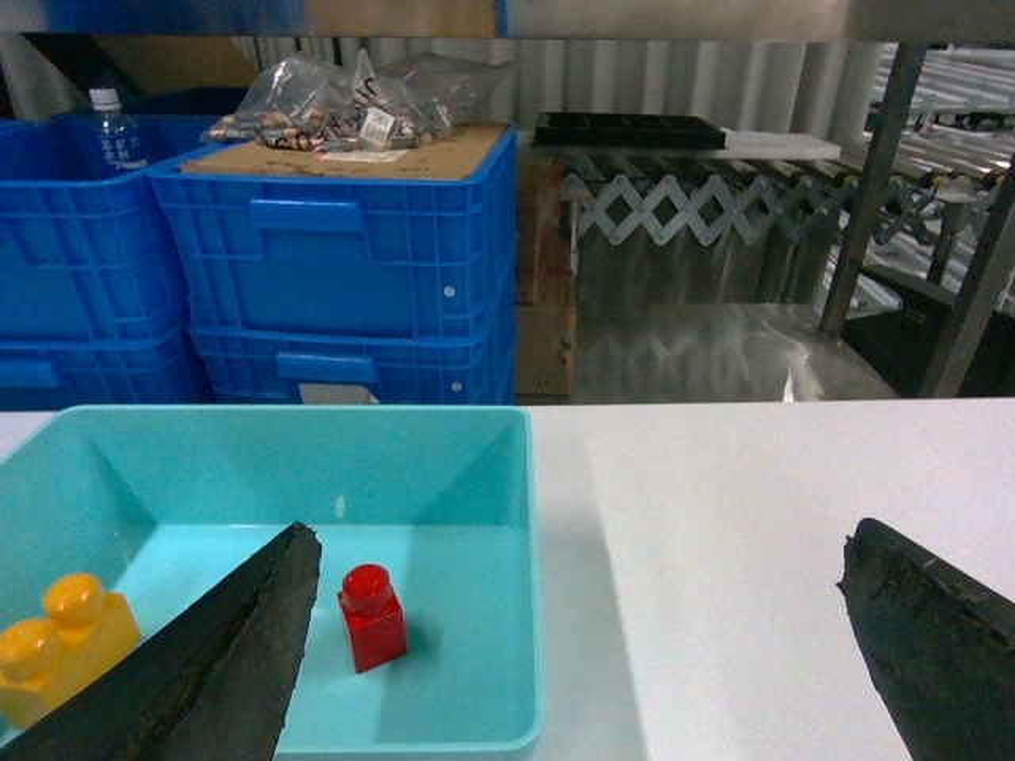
Q: Quick check: the small glossy red plastic block wider than 70 millimetres?
A: Yes
B: No
A: B
Q: Compute the depth of the light turquoise plastic box seen at x=153, y=498 in camera coordinates.
A: 178 millimetres
B: 111 millimetres
C: 287 millimetres
D: 463 millimetres
A: D
Q: So which is further, the blue box seen at x=325, y=257 or the small glossy red plastic block?
A: the blue box
B: the small glossy red plastic block
A: A
